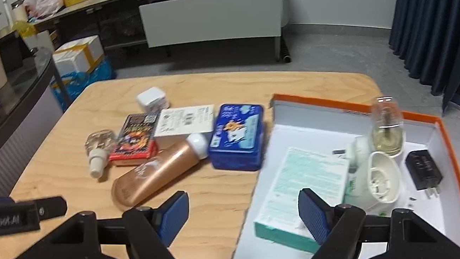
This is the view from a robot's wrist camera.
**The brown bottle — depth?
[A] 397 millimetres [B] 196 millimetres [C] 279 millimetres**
C

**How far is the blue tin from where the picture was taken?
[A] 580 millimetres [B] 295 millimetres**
B

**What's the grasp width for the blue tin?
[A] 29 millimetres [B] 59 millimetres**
B

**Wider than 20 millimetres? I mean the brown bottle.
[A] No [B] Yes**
B

